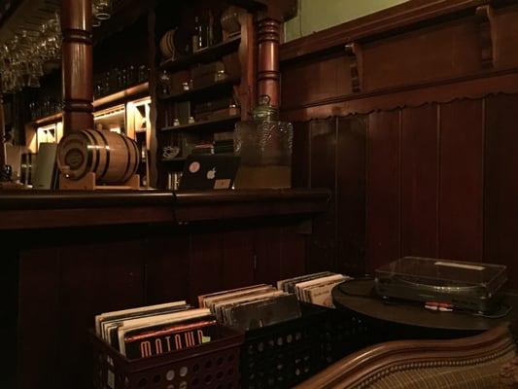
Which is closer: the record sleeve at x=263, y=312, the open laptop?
The record sleeve.
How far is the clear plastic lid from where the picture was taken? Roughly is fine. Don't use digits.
Two hundred forty-one centimetres.
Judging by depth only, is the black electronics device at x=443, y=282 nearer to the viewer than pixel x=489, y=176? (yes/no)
Yes.
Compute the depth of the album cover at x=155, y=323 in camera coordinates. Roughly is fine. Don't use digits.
Two hundred twenty-seven centimetres.
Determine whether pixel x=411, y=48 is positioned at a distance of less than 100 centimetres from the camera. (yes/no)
No.
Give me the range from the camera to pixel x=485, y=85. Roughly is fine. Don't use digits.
Two hundred sixty-nine centimetres.
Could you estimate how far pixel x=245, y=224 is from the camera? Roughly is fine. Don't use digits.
Two hundred ninety-eight centimetres.
